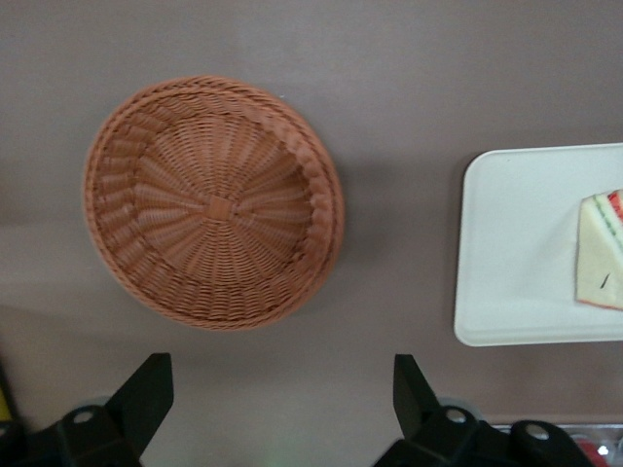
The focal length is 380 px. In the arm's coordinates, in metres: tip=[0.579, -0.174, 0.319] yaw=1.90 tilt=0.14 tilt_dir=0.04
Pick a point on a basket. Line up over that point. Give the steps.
Basket: pixel (211, 202)
Spot straight below the gripper: (312, 207)
Gap right in the picture ≈ -0.122 m
Gap up in the picture ≈ 0.004 m
Picture right, in the arm's axes = (cos(yaw), sin(yaw)) = (cos(1.90), sin(1.90)) = (-0.323, 0.946)
Picture up, in the arm's axes = (-sin(yaw), cos(yaw)) = (-0.946, -0.323)
Move = gap right × picture right + gap up × picture up = -0.122 × (-0.323, 0.946) + 0.004 × (-0.946, -0.323) = (0.036, -0.117) m
Goal = tip + move = (0.579, -0.174) + (0.036, -0.117) = (0.615, -0.291) m
Distance to move = √(0.036² + (-0.117)²) = 0.122 m
Lined up before moving (within 0.02 m)? 0.122 ≥ 0.02, so no
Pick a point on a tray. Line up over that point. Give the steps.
Tray: pixel (516, 253)
Spot straight below the gripper: (312, 207)
Gap right in the picture ≈ 0.260 m
Gap up in the picture ≈ -0.065 m
Picture right, in the arm's axes = (cos(yaw), sin(yaw)) = (cos(1.90), sin(1.90)) = (-0.323, 0.946)
Picture up, in the arm's axes = (-sin(yaw), cos(yaw)) = (-0.946, -0.323)
Move = gap right × picture right + gap up × picture up = 0.260 × (-0.323, 0.946) + (-0.065) × (-0.946, -0.323) = (-0.022, 0.267) m
Goal = tip + move = (0.579, -0.174) + (-0.022, 0.267) = (0.557, 0.093) m
Distance to move = √((-0.022)² + 0.267²) = 0.268 m
Lined up before moving (within 0.02 m)? 0.268 ≥ 0.02, so no
